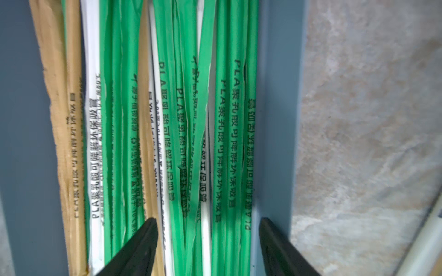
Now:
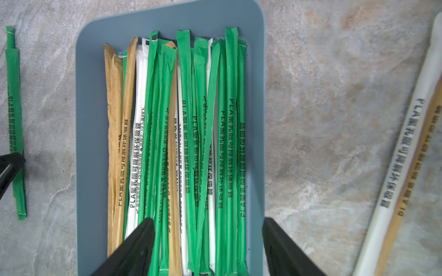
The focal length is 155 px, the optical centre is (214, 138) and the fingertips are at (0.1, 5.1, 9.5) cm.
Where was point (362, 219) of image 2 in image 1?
[406, 231]
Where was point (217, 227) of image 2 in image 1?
[213, 243]
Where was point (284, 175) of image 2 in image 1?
[306, 175]
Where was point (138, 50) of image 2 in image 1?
out of view
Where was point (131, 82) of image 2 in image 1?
[74, 30]
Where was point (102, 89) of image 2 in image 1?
[31, 43]
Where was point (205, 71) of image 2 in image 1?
[195, 13]
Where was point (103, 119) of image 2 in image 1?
[39, 92]
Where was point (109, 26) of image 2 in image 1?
out of view
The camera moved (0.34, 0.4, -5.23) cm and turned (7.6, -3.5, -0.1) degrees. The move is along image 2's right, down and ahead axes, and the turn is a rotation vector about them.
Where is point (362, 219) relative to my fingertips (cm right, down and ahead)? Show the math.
In image 1: (406, 231)
Lens distortion: small
With the camera's turn undone = (406, 231) rotated by (-7.6, 3.5, 0.1) degrees = (454, 272)
Parallax in x = 454 - 362 = 92 px
Pixels from centre = 454 - 214 = 240 px
Depth = (focal length × move right - pixels from centre × move ahead) / parallax = (155 × 0.34 - 240 × (-5.23)) / 92 = (52.7 - (-1255.2)) / 92 = 1307.9 / 92 = 14.2 cm
Right of the camera ≈ 13.6 cm
Down from the camera ≈ 7.0 cm
Offset = (right, down, depth) - fingertips = (13.6, 7.0, 14.2) - (0.1, 5.1, 9.5) = (13.5, 1.9, 4.7) cm
Between the fingers? no
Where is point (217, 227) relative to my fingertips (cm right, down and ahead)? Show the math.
In image 1: (213, 243)
Lens distortion: small
With the camera's turn undone = (213, 243) rotated by (-7.6, 3.5, 0.1) degrees = (223, 276)
Parallax in y = 276 - 227 = 49 px
Pixels from centre = 276 - 138 = 138 px
Depth = (focal length × move down - pixels from centre × move ahead) / parallax = (155 × 0.4 - 138 × (-5.23)) / 49 = (62 - (-721.74)) / 49 = 783.74 / 49 = 16.0 cm
Right of the camera ≈ 0.3 cm
Down from the camera ≈ 8.6 cm
Offset = (right, down, depth) - fingertips = (0.3, 8.6, 16.0) - (0.1, 5.1, 9.5) = (0.2, 3.5, 6.5) cm
Between the fingers? no
